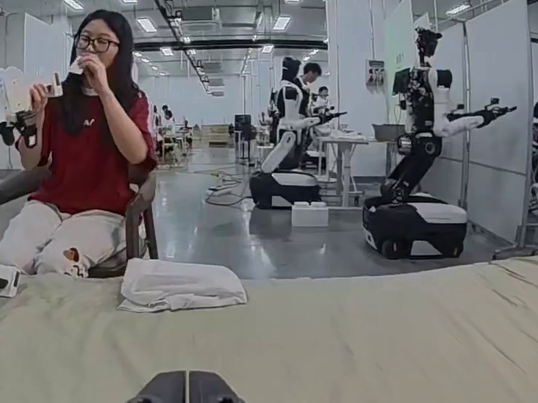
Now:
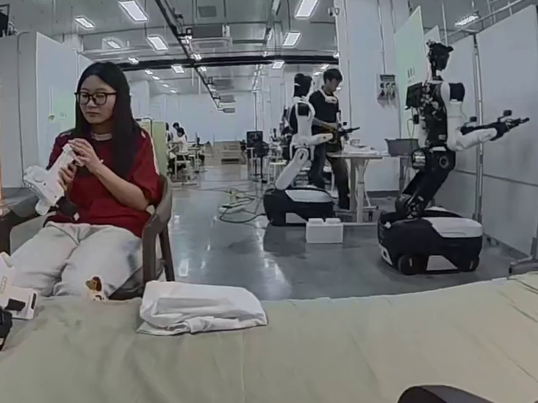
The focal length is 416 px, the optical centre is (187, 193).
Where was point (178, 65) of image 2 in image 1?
[167, 48]
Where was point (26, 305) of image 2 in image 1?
[8, 283]
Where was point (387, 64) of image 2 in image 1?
[376, 50]
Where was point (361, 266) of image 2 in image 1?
[345, 250]
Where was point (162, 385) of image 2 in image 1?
[140, 359]
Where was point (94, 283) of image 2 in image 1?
[71, 253]
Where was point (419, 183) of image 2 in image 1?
[405, 169]
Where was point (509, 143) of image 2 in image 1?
[496, 131]
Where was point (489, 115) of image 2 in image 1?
[476, 103]
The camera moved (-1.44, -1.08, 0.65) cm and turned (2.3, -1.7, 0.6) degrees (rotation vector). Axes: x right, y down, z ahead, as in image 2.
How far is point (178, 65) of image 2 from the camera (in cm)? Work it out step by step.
Same point in image 1: (167, 48)
Lens distortion: too large to triangulate
Depth by eye ≈ 746.2 cm
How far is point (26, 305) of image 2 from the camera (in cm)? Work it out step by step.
Same point in image 1: (8, 283)
Lens distortion: too large to triangulate
Depth by eye ≈ 90.0 cm
